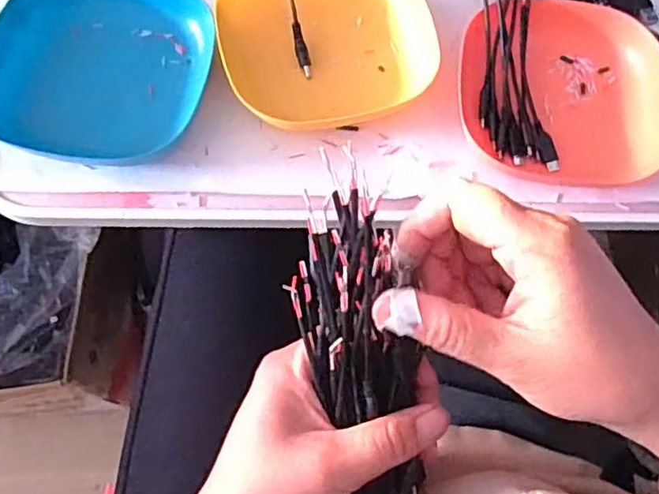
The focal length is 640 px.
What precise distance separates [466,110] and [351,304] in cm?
20.1

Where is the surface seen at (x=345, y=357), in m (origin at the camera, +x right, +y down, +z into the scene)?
(0.007, 0.048, 0.278)

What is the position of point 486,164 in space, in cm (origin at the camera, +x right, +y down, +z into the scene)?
(10.3, -5.4, 40.7)

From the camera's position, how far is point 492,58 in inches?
16.39

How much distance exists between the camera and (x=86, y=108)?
41.3cm

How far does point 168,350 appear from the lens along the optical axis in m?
0.42

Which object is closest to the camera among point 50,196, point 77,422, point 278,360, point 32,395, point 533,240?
point 533,240

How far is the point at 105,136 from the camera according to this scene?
0.41m

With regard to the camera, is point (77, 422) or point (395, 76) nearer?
point (395, 76)

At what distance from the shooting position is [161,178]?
403mm

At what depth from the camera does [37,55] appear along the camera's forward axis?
16.45 inches

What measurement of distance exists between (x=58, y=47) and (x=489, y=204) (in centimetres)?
32.2

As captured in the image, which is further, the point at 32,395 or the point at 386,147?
the point at 32,395

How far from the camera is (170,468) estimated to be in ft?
1.31

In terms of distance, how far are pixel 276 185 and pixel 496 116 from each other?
5.95 inches

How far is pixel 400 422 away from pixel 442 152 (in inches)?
7.78

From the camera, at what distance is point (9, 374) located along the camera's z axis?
2.293 feet

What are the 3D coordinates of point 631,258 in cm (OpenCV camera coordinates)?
(31.7, 1.2, 65.1)

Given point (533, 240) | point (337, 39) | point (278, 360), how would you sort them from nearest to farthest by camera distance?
point (533, 240)
point (278, 360)
point (337, 39)

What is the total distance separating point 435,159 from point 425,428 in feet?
0.62

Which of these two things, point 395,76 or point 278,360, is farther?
point 395,76

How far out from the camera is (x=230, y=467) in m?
0.28

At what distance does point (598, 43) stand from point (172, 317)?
347 millimetres
